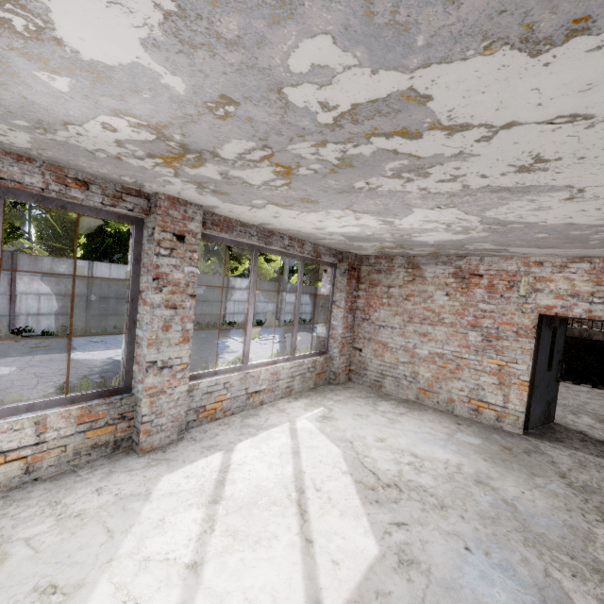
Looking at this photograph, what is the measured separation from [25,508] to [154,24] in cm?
388

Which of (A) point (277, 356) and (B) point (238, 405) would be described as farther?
(A) point (277, 356)

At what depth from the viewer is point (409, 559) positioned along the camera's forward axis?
2613mm

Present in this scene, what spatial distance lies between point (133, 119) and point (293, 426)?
14.6 feet

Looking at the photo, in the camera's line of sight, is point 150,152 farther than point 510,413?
No

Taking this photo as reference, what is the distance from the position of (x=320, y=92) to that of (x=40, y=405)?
3.90 meters

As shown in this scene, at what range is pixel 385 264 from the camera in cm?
714

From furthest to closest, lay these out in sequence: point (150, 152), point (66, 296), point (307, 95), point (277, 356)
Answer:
point (66, 296)
point (277, 356)
point (150, 152)
point (307, 95)

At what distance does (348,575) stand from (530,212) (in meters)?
3.65

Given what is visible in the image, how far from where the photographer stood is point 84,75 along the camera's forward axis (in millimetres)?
1527

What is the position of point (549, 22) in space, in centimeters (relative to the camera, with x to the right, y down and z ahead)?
(83, -93, 101)

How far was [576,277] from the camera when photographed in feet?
16.6

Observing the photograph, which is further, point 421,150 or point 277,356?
point 277,356

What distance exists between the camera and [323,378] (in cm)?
713

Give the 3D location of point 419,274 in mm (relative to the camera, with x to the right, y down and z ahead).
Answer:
(2587, -613, 6648)

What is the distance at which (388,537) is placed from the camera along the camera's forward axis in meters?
2.83

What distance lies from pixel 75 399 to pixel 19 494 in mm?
919

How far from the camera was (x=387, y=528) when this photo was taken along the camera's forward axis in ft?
9.65

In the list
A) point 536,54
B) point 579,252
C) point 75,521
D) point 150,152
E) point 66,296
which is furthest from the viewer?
point 66,296

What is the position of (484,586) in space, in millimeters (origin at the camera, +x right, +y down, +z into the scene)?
(1468, 2287, 2428)

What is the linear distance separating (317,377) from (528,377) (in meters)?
4.03

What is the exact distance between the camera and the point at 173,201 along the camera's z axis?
369 centimetres

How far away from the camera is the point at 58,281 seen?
14883 millimetres
